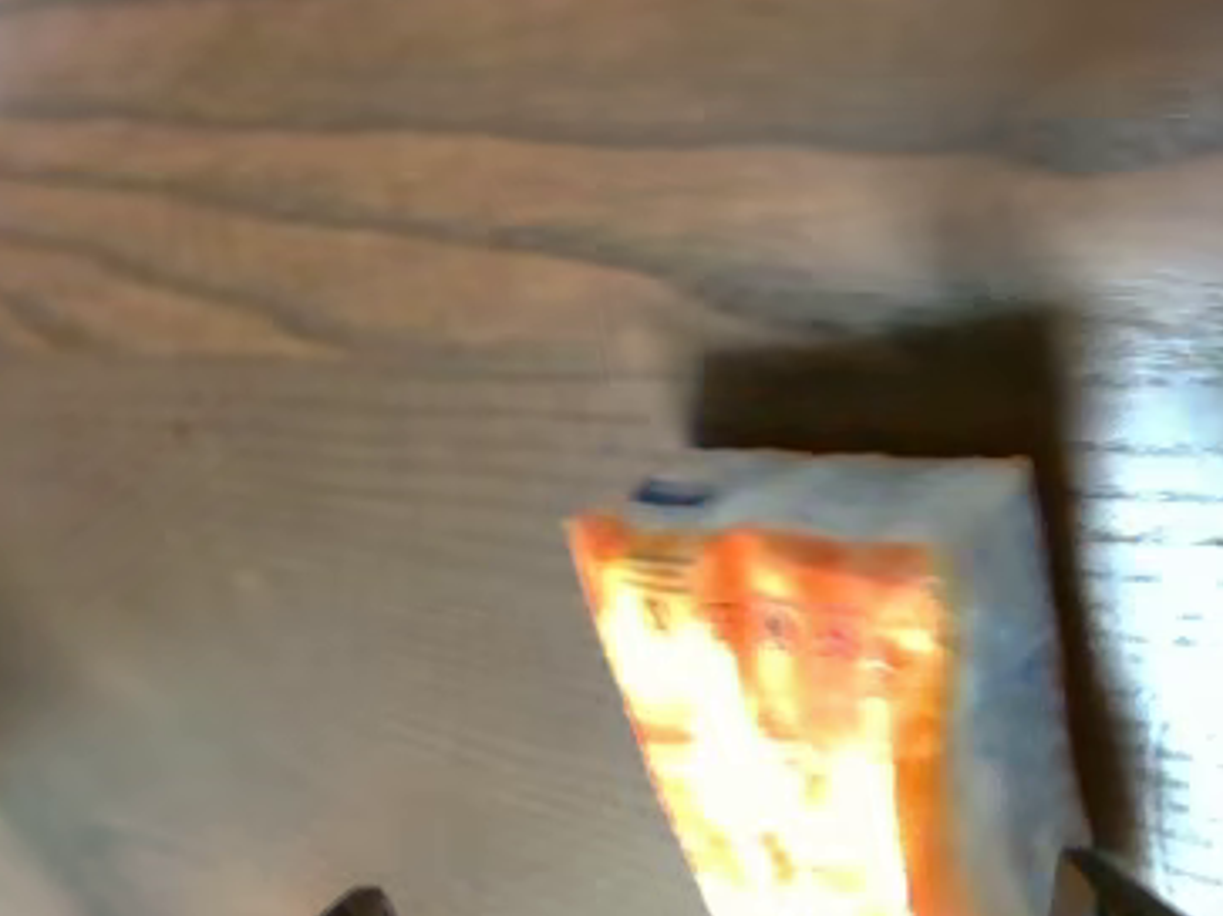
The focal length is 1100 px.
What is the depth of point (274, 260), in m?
0.174
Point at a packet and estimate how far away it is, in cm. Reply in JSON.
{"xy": [813, 584], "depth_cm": 11.3}
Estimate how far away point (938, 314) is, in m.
0.117
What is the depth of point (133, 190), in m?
0.185
